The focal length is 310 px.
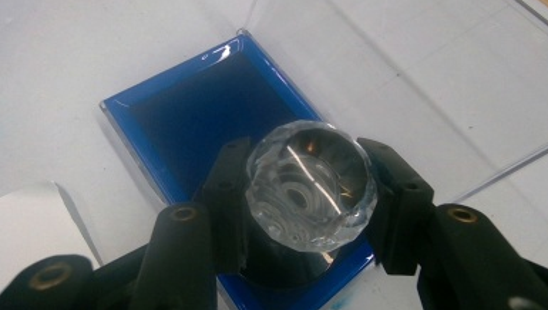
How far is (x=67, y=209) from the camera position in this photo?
13.9 cm

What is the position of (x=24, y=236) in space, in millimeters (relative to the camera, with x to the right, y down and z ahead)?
(-108, 35, 134)

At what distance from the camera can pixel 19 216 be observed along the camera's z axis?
0.137 metres

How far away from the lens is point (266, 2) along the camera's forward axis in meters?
0.209

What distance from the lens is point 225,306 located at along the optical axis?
0.433ft

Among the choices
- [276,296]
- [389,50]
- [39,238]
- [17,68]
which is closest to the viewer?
[276,296]

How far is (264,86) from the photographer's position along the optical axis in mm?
163

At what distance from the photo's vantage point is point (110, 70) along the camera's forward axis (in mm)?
174

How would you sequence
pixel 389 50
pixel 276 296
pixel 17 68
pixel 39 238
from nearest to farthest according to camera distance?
1. pixel 276 296
2. pixel 39 238
3. pixel 17 68
4. pixel 389 50

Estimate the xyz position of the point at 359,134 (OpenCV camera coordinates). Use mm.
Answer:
(48, -12, 174)

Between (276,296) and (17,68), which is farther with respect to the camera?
(17,68)

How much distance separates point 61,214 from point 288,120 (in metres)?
0.112

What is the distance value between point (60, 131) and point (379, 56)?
0.189 metres

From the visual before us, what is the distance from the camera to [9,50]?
0.566ft

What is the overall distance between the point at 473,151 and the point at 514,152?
2.7cm

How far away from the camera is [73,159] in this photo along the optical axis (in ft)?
0.498

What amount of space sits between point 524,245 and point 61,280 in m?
0.198

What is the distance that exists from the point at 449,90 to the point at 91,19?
225 mm

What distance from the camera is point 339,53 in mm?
197

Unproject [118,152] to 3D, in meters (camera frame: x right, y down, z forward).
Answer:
(-0.078, -0.001, 0.156)

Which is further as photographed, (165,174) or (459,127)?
(459,127)

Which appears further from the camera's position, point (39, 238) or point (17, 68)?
point (17, 68)

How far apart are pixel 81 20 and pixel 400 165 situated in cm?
19.9
